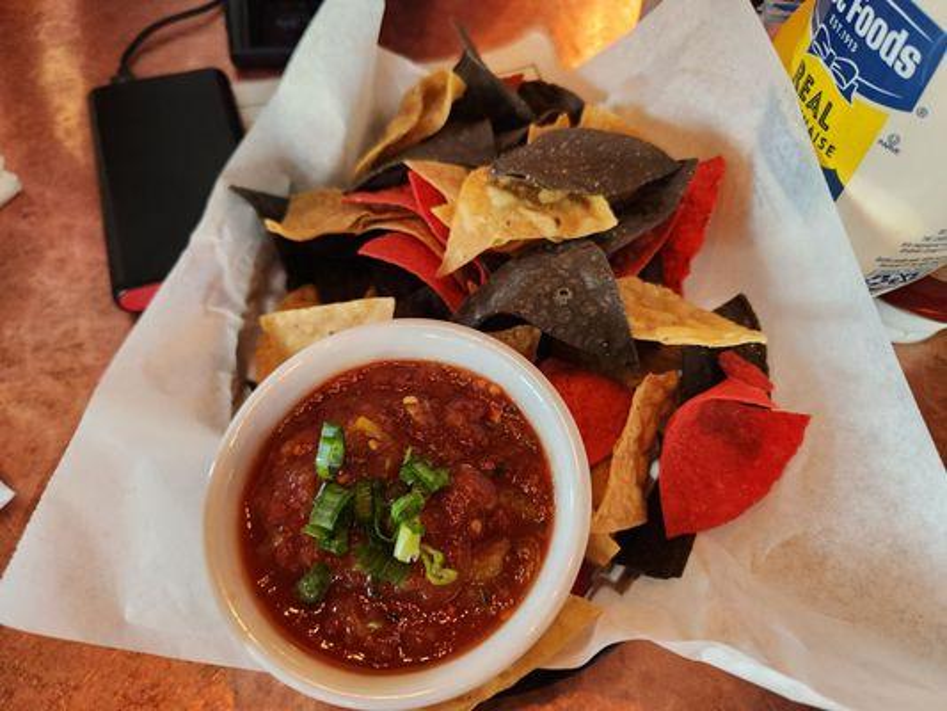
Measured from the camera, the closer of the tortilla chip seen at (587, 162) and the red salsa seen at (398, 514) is the red salsa.
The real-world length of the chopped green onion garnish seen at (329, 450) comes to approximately 16 mm.
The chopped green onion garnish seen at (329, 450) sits 392 mm from the camera.
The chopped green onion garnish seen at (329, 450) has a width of 8 mm.
